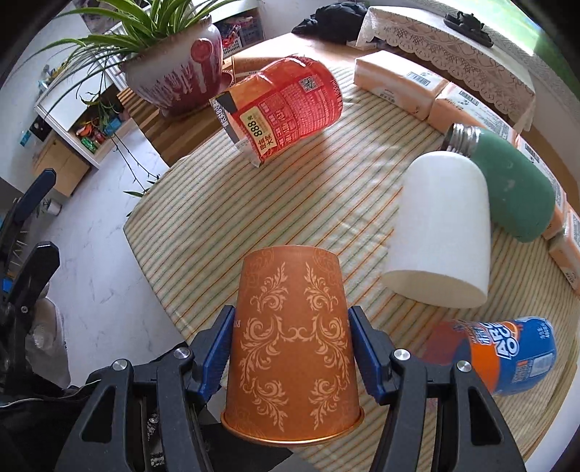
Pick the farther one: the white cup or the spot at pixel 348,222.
the spot at pixel 348,222
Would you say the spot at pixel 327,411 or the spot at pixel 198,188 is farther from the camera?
the spot at pixel 198,188
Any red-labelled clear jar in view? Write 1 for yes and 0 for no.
0
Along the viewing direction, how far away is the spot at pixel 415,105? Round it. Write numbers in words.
seven inches
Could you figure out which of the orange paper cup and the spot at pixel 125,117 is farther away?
the spot at pixel 125,117
